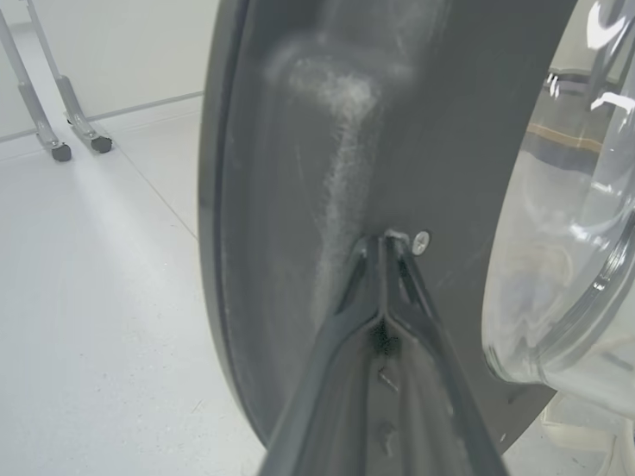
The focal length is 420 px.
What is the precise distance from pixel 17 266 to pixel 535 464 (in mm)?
1032

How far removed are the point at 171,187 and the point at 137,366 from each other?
591mm

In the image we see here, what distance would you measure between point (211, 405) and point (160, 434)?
7.1 centimetres

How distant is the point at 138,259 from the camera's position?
96.8 cm

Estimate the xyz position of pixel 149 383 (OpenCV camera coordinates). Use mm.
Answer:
(-250, 219, 711)

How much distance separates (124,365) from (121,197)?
0.59 metres

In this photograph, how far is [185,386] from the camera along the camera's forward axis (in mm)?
699

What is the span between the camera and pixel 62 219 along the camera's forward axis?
1124 millimetres

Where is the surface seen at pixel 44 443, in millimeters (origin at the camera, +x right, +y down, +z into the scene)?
(-365, 277, 651)

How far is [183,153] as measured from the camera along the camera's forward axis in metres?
1.38

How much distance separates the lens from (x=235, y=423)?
63.7cm

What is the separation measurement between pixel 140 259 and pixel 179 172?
1.298 ft

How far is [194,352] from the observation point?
749mm

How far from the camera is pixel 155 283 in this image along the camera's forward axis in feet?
2.96

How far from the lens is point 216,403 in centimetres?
66.5

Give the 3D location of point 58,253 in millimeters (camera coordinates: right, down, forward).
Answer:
(-548, 31, 1009)

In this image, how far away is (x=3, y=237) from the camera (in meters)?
1.08

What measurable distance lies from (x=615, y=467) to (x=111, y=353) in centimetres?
72.5
